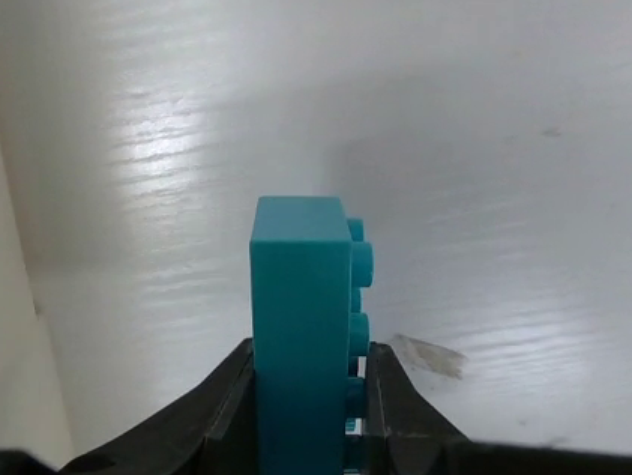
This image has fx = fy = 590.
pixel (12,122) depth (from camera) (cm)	17.3
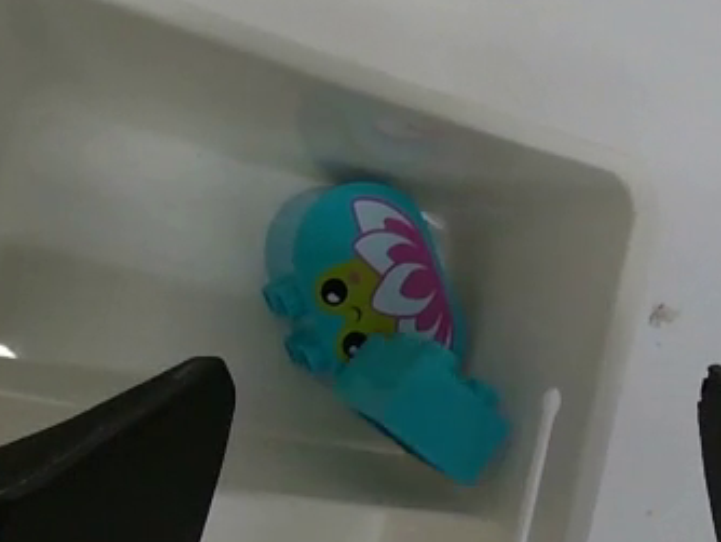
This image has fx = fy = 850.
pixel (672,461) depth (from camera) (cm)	29.9
